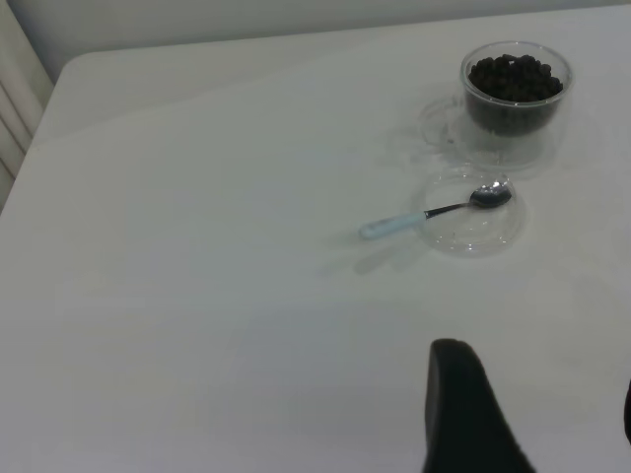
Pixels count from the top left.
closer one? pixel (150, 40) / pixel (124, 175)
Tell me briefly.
Pixel (124, 175), I think.
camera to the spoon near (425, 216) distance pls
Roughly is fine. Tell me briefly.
49 cm.
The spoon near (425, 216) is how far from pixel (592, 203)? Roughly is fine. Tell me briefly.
Straight line: 13 cm.
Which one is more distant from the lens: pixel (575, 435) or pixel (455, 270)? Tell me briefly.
pixel (455, 270)
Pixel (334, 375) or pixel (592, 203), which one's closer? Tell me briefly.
Pixel (334, 375) is closer to the camera.
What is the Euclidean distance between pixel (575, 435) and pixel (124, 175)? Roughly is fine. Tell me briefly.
roughly 42 cm
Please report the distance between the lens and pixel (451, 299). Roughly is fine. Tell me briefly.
Roughly 44 cm from the viewpoint.
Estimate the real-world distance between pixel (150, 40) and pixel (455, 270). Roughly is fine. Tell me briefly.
Close to 44 cm.
